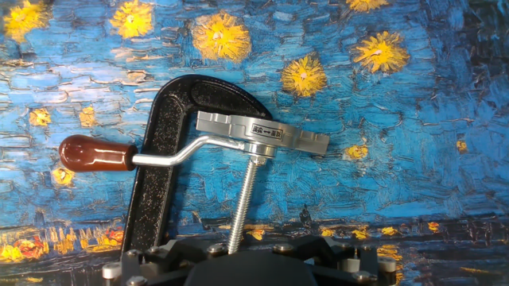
How much distance separates the camera from the glossy reddish-brown knob? I need it in centimeters.
37.8
will need to grip the glossy reddish-brown knob, how wide is it
I need it in centimeters.
3.3
